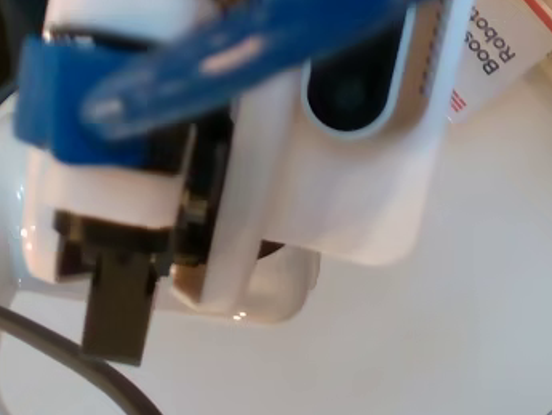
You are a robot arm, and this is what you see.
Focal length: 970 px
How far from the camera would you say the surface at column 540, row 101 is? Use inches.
67.5 inches
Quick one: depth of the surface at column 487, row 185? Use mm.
1672 millimetres
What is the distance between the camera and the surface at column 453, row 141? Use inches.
66.4 inches
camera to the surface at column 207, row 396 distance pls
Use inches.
60.9 inches
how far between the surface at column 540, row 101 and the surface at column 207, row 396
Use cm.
75.8 centimetres
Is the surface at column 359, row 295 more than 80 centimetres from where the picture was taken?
Yes
